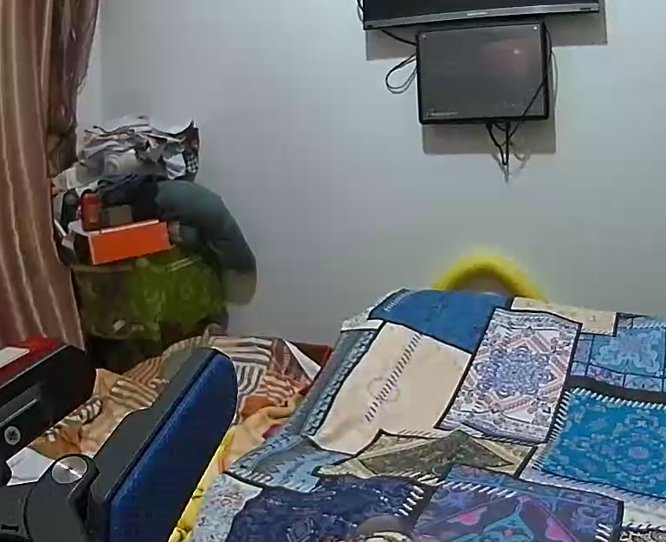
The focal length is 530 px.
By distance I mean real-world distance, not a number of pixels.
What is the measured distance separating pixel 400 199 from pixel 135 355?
1.098m

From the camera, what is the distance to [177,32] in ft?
6.476

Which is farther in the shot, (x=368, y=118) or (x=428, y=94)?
(x=368, y=118)

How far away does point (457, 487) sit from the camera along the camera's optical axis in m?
0.544

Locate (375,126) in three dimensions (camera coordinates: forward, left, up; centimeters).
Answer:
(170.1, -13.2, 47.0)

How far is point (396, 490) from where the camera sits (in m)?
0.551

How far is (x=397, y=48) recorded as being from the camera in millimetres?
1598

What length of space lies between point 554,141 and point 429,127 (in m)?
0.395

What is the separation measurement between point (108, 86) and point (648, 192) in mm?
2236

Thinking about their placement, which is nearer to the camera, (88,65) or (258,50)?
(258,50)

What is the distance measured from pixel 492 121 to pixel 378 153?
404 millimetres

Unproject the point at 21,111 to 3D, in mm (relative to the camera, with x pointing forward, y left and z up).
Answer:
(1746, 1237, 545)

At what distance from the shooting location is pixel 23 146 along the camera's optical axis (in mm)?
1770

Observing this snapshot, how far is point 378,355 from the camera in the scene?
0.906 m

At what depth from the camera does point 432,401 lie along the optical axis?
0.836m

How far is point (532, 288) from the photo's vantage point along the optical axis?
1614mm

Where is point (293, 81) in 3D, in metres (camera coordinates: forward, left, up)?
(1.792, 0.157, 0.652)

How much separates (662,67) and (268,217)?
144.1 cm

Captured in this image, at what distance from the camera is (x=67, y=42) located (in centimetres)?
197.3

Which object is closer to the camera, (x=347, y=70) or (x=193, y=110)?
(x=347, y=70)

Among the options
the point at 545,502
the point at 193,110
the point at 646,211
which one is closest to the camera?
the point at 545,502

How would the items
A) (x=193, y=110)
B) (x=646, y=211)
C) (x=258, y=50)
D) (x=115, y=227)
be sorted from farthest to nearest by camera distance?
(x=193, y=110) > (x=258, y=50) > (x=115, y=227) > (x=646, y=211)

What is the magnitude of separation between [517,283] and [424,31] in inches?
33.06
